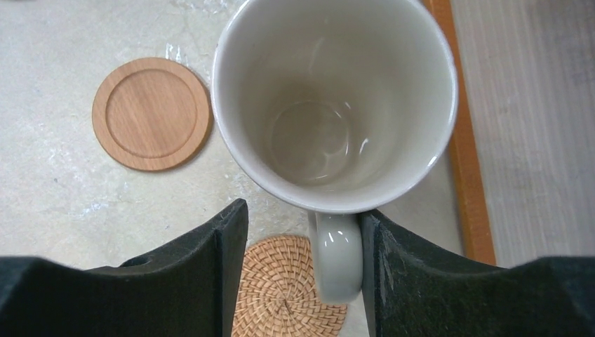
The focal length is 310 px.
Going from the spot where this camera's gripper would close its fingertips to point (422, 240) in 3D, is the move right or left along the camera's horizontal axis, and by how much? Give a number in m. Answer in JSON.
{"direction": "right", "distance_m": 0.037}

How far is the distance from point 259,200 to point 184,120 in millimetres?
85

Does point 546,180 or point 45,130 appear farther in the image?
point 546,180

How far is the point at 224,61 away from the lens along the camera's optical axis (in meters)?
0.115

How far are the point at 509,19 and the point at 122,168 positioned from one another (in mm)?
350

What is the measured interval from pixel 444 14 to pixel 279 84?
157 mm

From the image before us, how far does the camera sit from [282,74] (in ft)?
0.555

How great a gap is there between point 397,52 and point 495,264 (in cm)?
19.3

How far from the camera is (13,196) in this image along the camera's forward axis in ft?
0.756

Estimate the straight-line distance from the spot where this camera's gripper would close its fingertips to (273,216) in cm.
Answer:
9.8

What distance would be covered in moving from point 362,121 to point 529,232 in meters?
0.188

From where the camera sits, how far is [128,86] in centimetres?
23.4

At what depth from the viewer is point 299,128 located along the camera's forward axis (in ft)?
0.706

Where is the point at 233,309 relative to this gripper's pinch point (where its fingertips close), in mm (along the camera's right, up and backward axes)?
(-26, -38, 31)

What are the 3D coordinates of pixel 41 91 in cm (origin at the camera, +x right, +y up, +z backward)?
(-20.5, 6.4, -23.5)

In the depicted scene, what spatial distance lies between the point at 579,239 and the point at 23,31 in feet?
1.594

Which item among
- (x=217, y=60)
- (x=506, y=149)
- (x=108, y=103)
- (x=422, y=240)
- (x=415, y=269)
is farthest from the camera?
(x=506, y=149)

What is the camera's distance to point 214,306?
0.306 feet

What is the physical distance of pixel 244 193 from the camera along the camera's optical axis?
0.242 m

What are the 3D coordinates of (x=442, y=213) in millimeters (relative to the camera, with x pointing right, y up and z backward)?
(116, -33, -253)

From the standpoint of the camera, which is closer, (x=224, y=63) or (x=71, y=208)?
(x=224, y=63)

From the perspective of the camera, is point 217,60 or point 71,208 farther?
point 71,208

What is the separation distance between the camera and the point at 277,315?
9.27 inches

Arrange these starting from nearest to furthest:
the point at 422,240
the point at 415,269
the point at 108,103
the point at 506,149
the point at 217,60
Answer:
the point at 415,269 → the point at 422,240 → the point at 217,60 → the point at 108,103 → the point at 506,149

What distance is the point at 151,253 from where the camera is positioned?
0.274 feet

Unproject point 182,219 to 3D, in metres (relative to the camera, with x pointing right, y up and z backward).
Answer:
(-0.095, -0.036, -0.238)

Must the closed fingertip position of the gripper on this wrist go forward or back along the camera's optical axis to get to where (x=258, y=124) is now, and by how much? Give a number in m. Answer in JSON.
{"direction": "forward", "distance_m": 0.038}
